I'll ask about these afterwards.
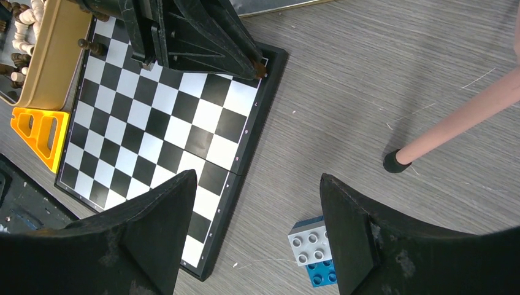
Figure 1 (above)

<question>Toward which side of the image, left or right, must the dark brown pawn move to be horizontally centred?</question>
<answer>right</answer>
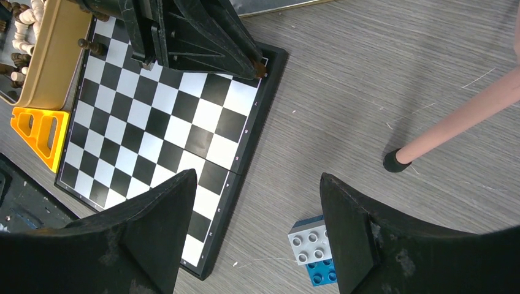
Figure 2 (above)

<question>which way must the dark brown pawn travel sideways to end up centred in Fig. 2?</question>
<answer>right</answer>
